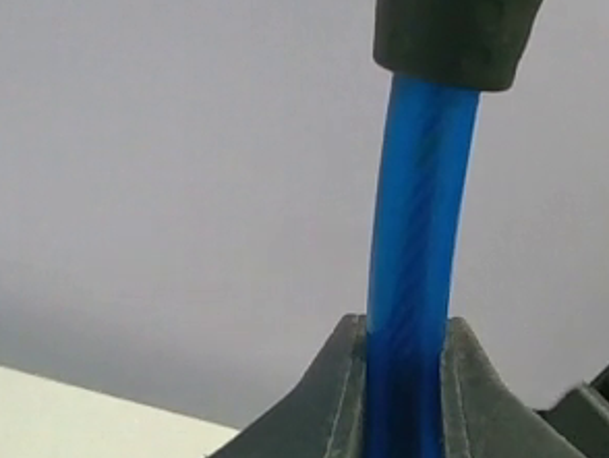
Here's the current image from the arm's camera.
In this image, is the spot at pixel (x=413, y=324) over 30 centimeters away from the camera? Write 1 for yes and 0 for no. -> 0
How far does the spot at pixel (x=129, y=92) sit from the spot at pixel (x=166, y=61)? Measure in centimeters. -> Close to 4.4 centimeters.
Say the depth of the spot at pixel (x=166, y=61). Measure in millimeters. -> Its depth is about 708 millimeters.
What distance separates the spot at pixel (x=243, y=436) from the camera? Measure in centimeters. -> I'd say 9.1 centimeters.
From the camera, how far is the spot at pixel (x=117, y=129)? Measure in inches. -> Looks like 29.0 inches.
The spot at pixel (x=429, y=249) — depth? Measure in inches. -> 4.4 inches.
